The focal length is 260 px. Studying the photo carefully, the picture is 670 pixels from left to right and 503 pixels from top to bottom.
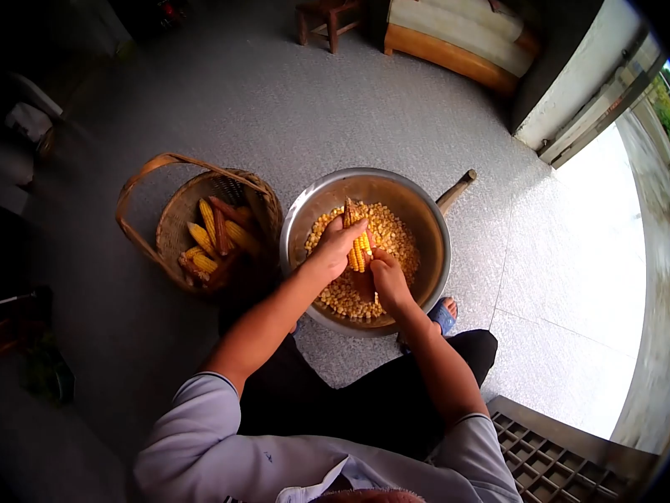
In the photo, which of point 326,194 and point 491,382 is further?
point 491,382

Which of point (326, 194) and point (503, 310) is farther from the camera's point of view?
point (503, 310)

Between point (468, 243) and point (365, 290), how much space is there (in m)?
0.676

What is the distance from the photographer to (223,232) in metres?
0.746

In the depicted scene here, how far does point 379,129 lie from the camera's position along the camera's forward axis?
3.508 ft

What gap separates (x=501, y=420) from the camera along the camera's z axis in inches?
25.61

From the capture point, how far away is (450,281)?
914 millimetres

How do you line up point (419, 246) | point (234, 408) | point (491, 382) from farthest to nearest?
point (491, 382) > point (419, 246) > point (234, 408)

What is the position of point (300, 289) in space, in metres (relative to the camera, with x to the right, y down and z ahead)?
(-0.054, 0.060, 0.398)

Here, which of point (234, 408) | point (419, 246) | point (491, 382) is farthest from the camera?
point (491, 382)

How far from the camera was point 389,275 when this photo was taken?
1.417ft

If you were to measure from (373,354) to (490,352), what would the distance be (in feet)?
1.673

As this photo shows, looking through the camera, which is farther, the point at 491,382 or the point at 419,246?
the point at 491,382

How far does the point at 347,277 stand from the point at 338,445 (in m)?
0.341

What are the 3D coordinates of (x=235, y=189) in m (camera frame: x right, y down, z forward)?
(-0.350, -0.222, 0.851)

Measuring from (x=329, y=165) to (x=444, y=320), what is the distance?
0.745 meters

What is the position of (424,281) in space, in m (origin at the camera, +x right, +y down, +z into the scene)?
(0.196, 0.065, 0.540)

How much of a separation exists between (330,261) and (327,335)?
545mm

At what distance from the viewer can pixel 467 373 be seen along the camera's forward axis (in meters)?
0.353

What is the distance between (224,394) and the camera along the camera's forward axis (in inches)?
10.78

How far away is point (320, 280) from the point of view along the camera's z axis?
1.380 feet

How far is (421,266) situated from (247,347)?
1.351 feet

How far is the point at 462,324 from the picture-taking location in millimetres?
880
